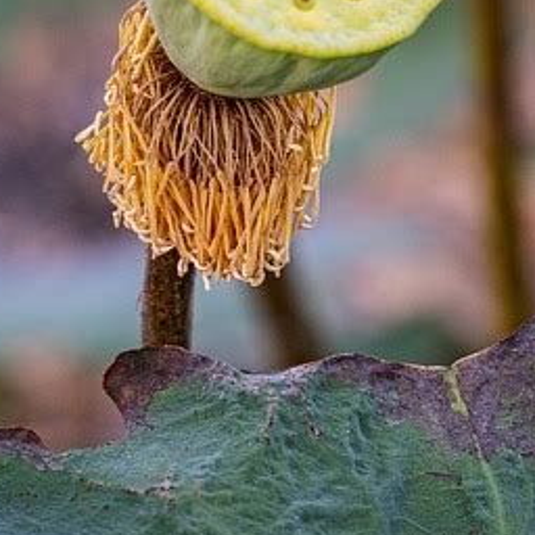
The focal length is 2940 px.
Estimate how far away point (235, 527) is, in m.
0.722
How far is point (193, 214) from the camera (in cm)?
72.2
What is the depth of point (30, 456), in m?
0.722
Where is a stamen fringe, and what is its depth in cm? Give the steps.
Pixel: (205, 161)
Opposite edges: (107, 86), (297, 228)
Size in pixels = sqrt((297 - 107)**2 + (228 - 86)**2) = 237 px
Physical size ~ 5.8 cm
Depth = focal length * physical size / size in pixels = 2940 * 5.8 / 237 = 71.9 cm
